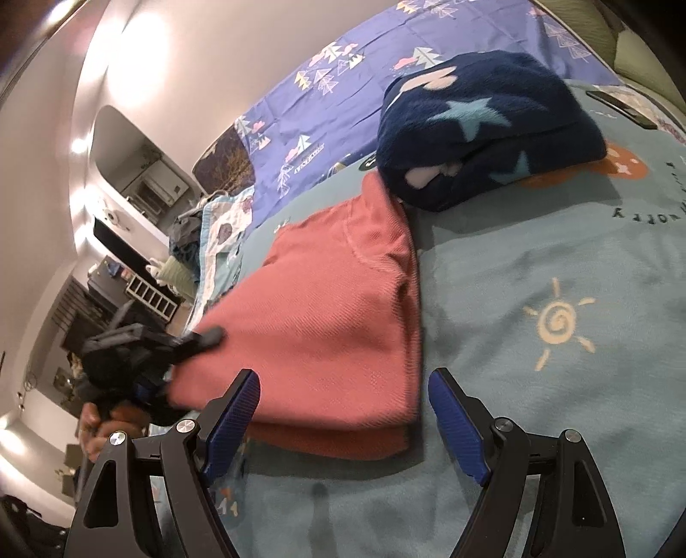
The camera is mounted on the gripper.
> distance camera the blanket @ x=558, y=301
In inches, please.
about 4.4 in
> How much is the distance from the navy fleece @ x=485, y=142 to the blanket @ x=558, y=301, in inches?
about 5.0 in
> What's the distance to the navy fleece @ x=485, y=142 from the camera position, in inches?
about 6.0 in
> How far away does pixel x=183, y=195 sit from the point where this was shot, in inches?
about 128.6 in
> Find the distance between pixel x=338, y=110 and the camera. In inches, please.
about 31.3 in
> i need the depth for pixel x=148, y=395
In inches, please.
about 6.9 in
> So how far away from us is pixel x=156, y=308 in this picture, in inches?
about 139.1 in
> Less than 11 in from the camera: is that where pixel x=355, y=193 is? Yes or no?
no
